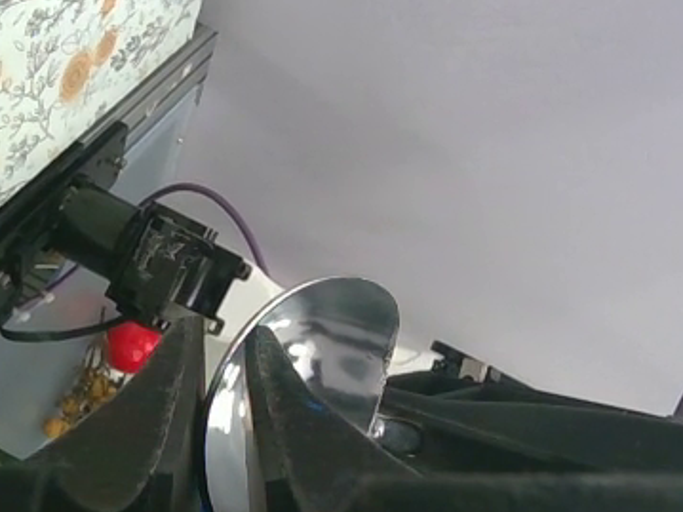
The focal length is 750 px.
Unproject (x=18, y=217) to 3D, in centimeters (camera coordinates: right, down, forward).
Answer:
(-22.5, -2.6, 49.5)

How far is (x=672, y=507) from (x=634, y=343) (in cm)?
87.9

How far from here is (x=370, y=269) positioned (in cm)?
89.8

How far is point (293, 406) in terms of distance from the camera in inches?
3.80

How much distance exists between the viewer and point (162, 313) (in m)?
0.53

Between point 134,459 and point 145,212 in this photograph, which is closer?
point 134,459

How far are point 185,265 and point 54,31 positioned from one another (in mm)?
185

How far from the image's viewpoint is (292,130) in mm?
809

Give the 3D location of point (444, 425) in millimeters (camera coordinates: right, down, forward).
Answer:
(33, 56, 257)

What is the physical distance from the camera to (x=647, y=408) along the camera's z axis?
91.0 centimetres

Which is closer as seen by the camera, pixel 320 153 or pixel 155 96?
pixel 155 96

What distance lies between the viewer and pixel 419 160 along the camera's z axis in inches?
31.11

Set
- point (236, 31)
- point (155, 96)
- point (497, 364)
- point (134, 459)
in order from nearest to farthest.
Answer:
point (134, 459), point (155, 96), point (236, 31), point (497, 364)

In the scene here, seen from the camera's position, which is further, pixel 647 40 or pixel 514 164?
pixel 514 164

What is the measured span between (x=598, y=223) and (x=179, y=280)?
17.63 inches

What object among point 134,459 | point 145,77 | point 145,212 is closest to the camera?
point 134,459

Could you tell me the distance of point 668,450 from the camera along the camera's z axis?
0.852ft

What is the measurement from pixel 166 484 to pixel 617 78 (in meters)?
0.69

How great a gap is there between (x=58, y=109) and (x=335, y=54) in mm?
332

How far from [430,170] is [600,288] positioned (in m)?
0.22

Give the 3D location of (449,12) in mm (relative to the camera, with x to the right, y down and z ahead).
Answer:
(96, -219, 688)

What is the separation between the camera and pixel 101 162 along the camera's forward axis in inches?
23.46

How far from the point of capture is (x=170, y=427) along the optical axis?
0.289ft
